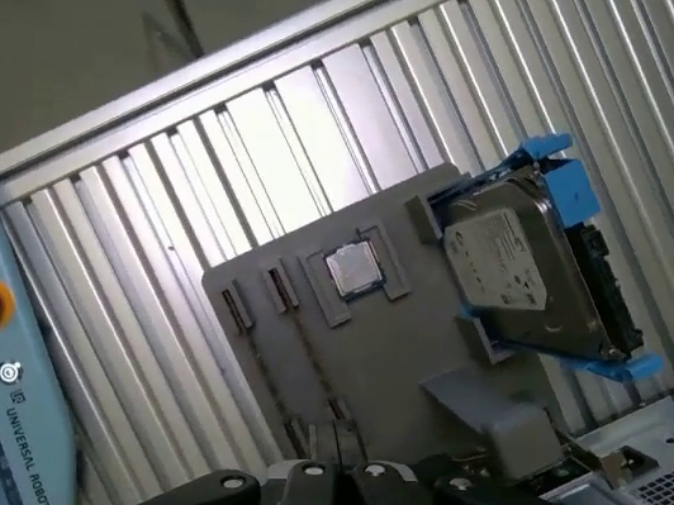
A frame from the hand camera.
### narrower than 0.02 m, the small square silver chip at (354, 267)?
Nope

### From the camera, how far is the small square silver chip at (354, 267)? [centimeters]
Around 35.5 cm.

